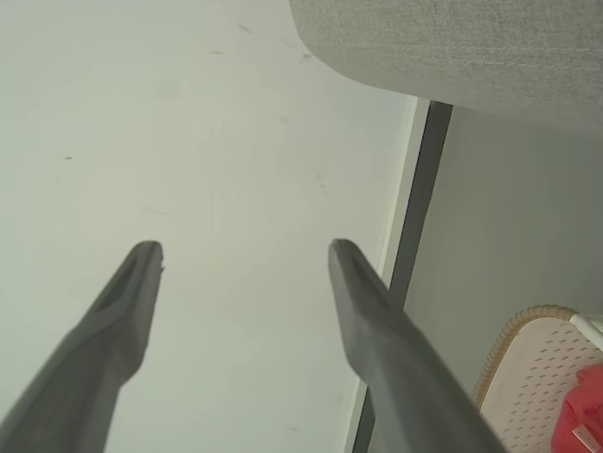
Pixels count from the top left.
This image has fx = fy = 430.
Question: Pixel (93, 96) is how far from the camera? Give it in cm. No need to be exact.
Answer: Close to 54 centimeters.

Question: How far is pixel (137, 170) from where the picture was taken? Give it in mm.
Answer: I'd estimate 599 millimeters.

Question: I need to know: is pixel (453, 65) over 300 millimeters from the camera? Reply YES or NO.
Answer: NO.

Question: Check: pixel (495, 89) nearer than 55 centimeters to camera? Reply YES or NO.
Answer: YES.

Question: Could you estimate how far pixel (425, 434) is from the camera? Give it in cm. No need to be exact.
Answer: Roughly 6 centimeters.

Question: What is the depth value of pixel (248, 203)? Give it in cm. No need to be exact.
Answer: 67 centimeters.

